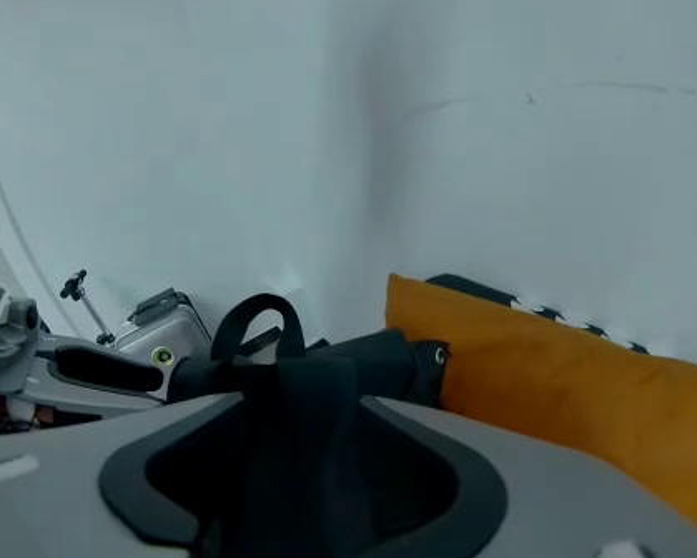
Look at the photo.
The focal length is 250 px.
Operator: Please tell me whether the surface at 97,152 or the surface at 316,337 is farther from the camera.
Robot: The surface at 316,337 is farther.
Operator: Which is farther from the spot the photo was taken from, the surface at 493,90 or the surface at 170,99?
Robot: The surface at 170,99 is deeper.
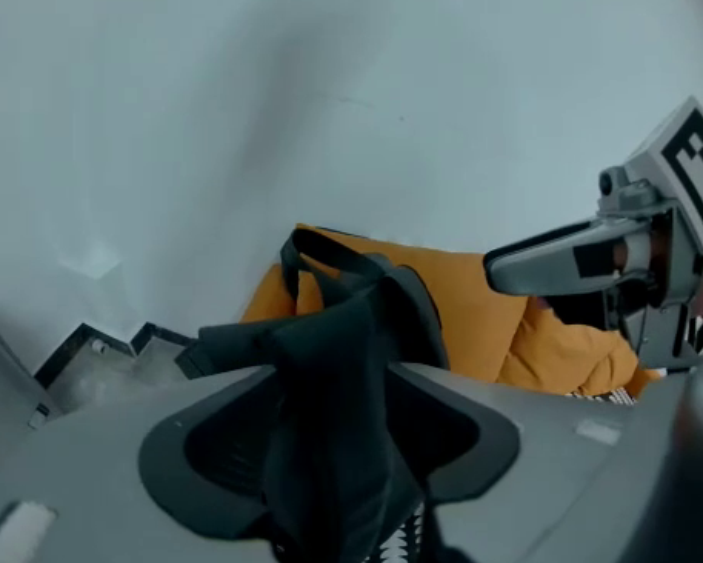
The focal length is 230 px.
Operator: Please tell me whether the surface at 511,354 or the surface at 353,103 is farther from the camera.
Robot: The surface at 511,354 is farther.
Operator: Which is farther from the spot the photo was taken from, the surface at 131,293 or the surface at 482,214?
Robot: The surface at 131,293 is deeper.
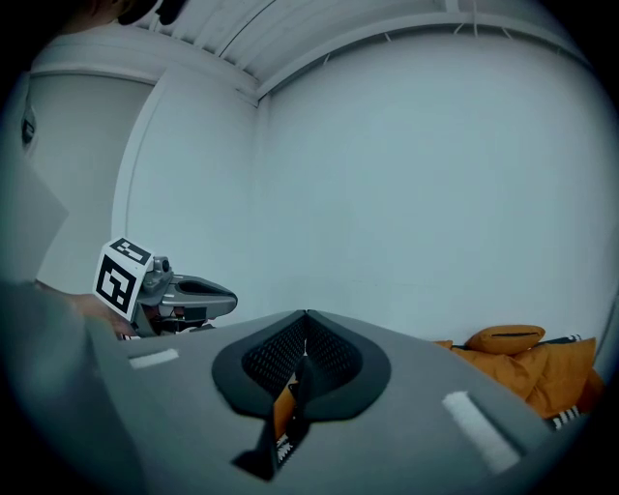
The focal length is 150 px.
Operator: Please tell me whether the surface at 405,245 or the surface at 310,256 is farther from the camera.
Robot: The surface at 310,256 is farther.
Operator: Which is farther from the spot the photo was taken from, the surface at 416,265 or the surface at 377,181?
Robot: The surface at 377,181 is deeper.
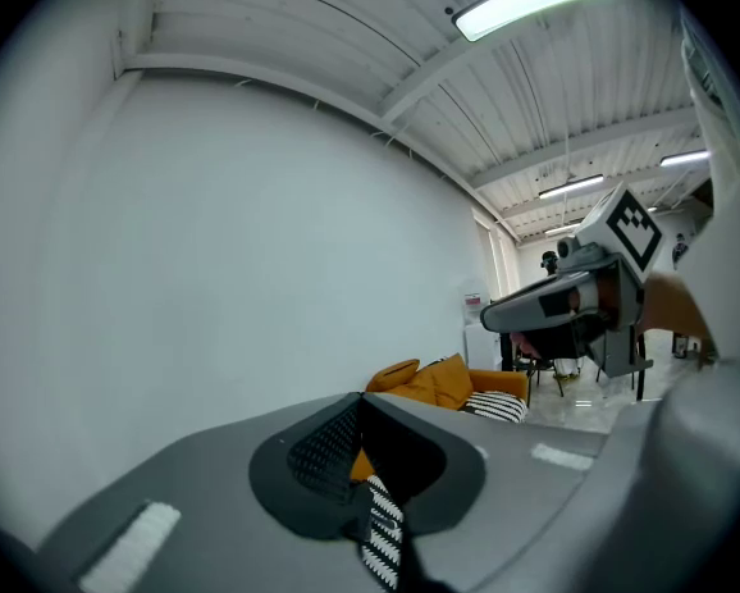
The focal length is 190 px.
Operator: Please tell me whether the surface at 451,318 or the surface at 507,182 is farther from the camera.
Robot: The surface at 507,182 is farther.
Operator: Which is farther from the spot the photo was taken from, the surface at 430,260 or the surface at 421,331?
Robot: The surface at 430,260 is deeper.
